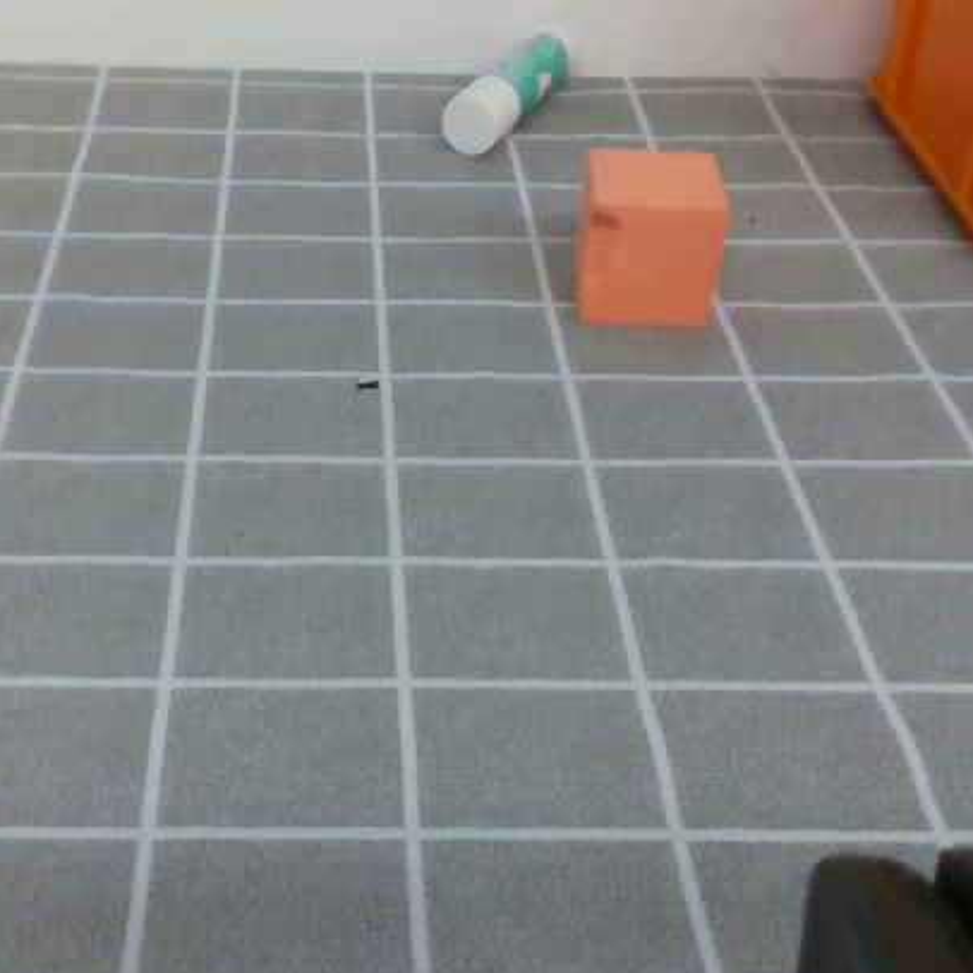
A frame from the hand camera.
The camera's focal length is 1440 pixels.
Input: Looking from the camera, on which side of the orange cube at (655, 214) would you find the white-and-green tube, right or left?
1: right 2: left
Output: 2
Input: If the orange cube at (655, 214) got shoved toward the white-and-green tube, would it move to the right from the camera's view?
1: yes 2: no
Output: 2
